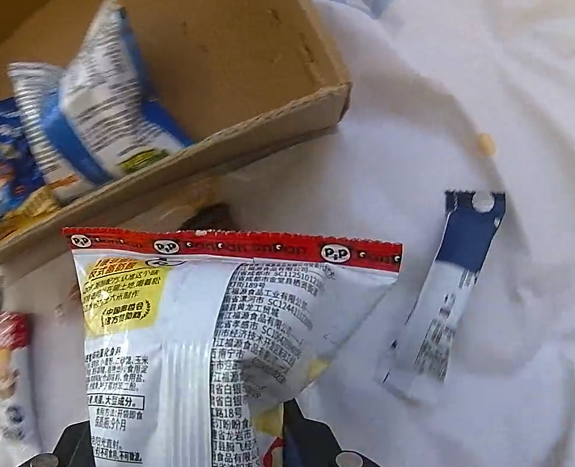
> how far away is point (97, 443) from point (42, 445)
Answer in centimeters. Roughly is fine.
approximately 19cm
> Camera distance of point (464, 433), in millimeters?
approximately 133mm
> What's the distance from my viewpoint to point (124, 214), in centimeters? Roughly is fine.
approximately 19cm
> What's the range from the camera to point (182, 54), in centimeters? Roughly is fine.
approximately 20cm
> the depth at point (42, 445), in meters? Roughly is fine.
approximately 0.18m
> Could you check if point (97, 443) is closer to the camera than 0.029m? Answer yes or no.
no
